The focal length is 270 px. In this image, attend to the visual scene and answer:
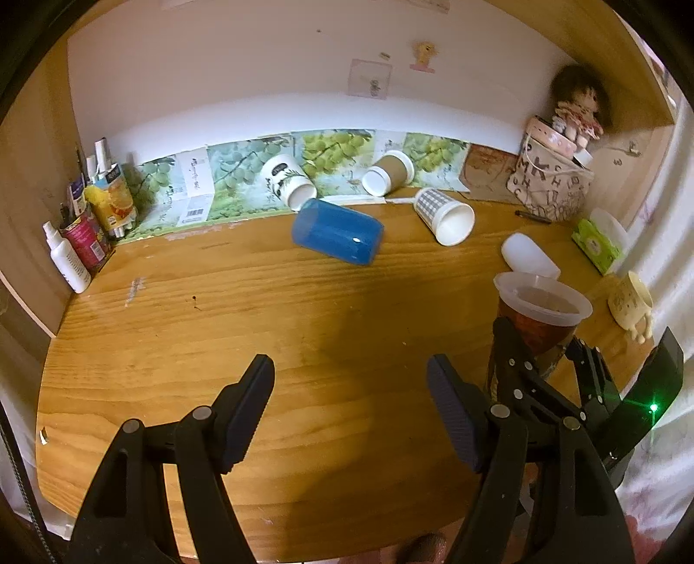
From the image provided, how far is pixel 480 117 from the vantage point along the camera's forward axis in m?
0.41

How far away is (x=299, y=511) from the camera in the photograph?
158 millimetres

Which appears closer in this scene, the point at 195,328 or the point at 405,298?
the point at 195,328

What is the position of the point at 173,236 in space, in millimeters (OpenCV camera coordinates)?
(-277, -84, 353)

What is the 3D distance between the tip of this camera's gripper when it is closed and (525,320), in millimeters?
126

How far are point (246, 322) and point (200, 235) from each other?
0.609ft

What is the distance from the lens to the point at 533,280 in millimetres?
180

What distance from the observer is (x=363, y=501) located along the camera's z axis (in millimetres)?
168

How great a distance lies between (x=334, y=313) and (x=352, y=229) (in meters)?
0.10

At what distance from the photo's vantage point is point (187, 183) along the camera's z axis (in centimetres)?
40.0

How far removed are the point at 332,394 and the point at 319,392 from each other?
0.01 metres

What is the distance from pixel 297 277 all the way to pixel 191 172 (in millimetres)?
305

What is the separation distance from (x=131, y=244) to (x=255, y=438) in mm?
382

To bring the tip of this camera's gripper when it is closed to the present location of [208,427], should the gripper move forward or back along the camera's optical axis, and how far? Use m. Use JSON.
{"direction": "back", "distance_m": 0.066}

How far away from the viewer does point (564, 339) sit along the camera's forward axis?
0.474 feet

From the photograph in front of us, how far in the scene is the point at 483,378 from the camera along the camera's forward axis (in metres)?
0.25

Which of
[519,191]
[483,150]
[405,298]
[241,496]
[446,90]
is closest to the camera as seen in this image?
[241,496]

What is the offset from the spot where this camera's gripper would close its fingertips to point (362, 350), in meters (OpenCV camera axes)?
(0.015, 0.026, 0.130)

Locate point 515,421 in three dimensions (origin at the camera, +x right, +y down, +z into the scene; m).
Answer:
(0.051, 0.040, 0.062)

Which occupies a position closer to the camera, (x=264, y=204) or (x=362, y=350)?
(x=362, y=350)

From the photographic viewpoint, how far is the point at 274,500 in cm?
16.2

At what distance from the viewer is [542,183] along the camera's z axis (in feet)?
1.43

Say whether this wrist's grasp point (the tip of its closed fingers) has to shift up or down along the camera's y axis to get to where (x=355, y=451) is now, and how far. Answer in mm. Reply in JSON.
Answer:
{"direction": "down", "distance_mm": 103}

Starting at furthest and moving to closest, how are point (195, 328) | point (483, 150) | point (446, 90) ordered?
point (483, 150), point (446, 90), point (195, 328)

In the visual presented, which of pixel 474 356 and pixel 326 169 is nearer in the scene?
pixel 474 356

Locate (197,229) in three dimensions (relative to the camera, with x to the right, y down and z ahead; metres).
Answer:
(-0.237, -0.095, 0.366)

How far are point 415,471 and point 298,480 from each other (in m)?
0.10
